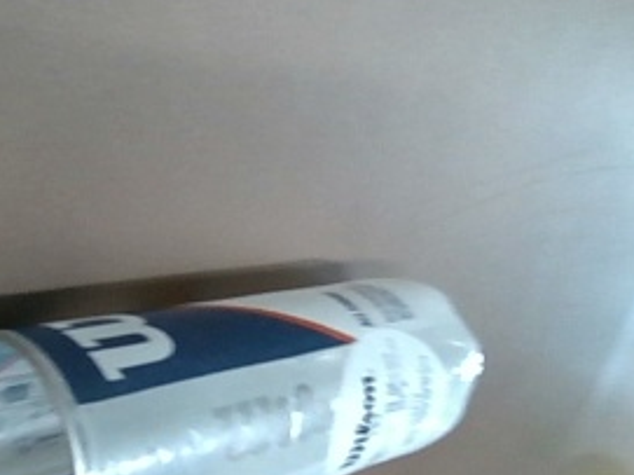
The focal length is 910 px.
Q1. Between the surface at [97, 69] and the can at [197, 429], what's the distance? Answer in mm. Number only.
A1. 112

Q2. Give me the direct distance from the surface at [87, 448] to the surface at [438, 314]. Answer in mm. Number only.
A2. 186

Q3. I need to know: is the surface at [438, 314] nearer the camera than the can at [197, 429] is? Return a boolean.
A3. False

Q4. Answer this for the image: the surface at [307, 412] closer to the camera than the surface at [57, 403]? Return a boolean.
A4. False

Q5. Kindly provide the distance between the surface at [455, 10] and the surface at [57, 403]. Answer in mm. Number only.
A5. 250

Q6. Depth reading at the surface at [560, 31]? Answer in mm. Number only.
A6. 471

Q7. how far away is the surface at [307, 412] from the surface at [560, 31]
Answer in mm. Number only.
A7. 262

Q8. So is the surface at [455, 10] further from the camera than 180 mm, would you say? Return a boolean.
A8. True

